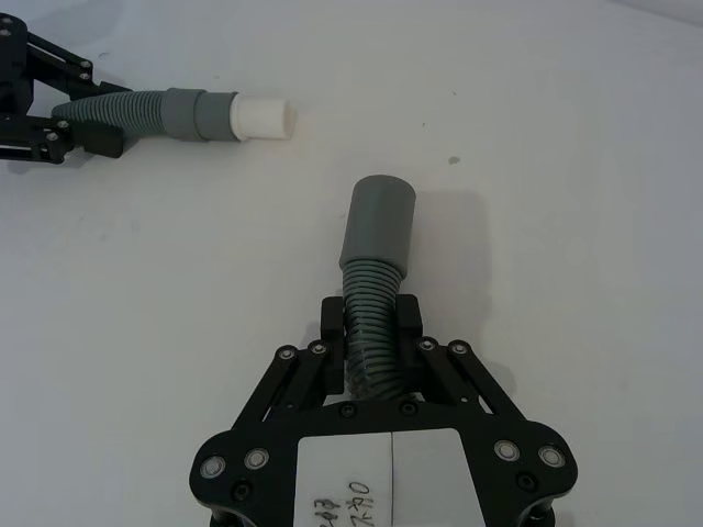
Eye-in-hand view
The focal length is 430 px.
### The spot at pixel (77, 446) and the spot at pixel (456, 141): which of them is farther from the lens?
spot at pixel (456, 141)

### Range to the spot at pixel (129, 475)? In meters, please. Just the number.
0.162

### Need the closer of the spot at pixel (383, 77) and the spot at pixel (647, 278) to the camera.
spot at pixel (647, 278)

